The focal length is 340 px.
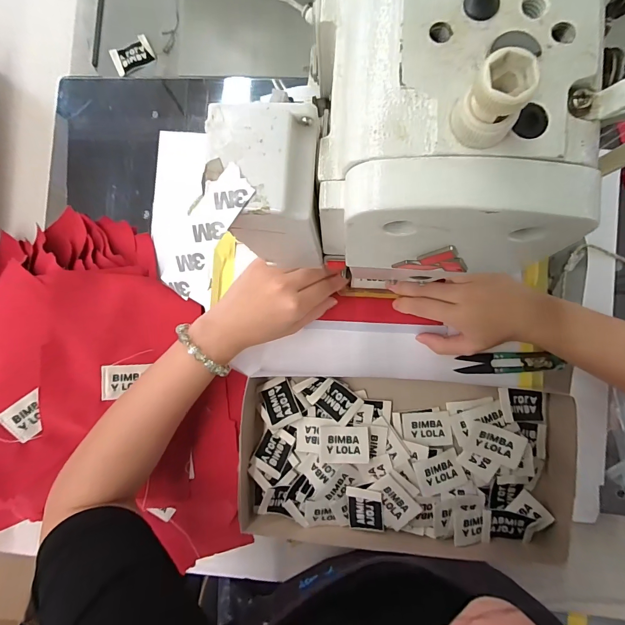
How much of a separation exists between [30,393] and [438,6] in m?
0.41

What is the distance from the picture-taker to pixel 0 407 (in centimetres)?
32.1

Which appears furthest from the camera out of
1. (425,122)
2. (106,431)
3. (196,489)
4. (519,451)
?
(196,489)

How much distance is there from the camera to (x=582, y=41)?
116 mm

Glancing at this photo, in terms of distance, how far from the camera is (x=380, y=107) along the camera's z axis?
0.12 m

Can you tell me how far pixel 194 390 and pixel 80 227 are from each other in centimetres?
23.3

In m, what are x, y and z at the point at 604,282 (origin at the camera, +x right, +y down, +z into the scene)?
(0.308, -0.031, 0.361)

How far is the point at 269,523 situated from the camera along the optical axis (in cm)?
35.5

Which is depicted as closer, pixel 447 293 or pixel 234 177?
pixel 234 177

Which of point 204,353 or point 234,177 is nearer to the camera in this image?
point 234,177

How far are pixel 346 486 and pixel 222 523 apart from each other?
156 millimetres

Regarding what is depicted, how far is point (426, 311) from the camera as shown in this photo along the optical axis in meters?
0.33

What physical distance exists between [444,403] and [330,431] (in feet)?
0.41

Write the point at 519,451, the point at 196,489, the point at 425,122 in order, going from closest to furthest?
the point at 425,122 < the point at 519,451 < the point at 196,489

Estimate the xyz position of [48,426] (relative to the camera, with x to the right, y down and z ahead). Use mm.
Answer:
(-257, 111, 334)

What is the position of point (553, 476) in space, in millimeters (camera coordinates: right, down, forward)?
(240, 163, 340)

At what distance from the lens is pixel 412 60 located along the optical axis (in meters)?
0.12

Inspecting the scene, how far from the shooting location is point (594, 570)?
37.5 cm

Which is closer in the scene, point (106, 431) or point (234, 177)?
point (234, 177)

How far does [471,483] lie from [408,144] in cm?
35.0

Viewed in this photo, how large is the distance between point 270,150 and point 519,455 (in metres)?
0.36

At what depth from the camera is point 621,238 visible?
1.193ft

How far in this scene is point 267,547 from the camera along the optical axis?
1.287 feet
